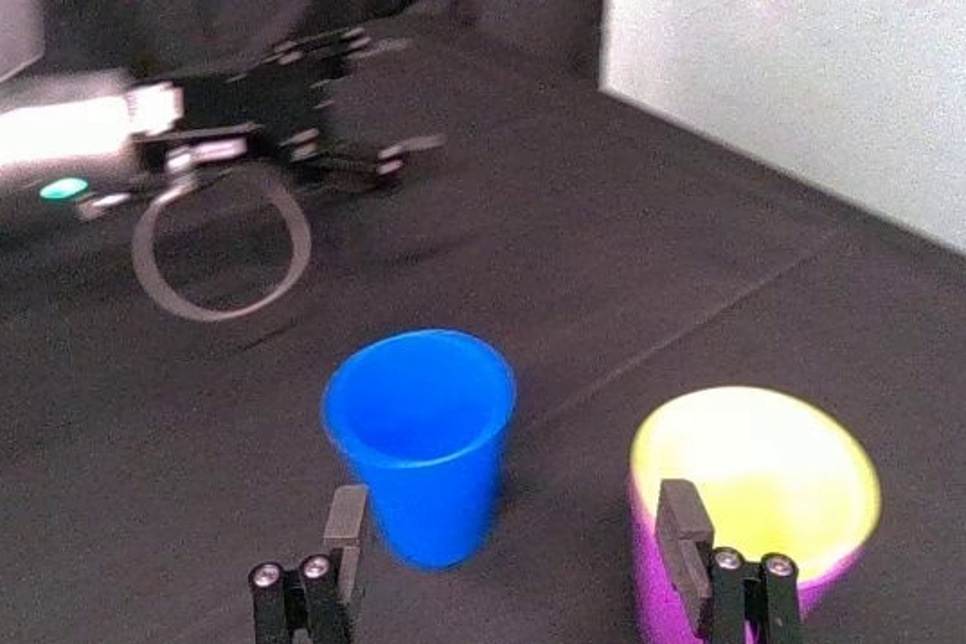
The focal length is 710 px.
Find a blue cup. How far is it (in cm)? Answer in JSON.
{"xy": [416, 409], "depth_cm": 29.8}
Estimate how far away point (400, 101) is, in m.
0.648
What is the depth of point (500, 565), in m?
0.288
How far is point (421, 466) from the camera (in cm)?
22.9
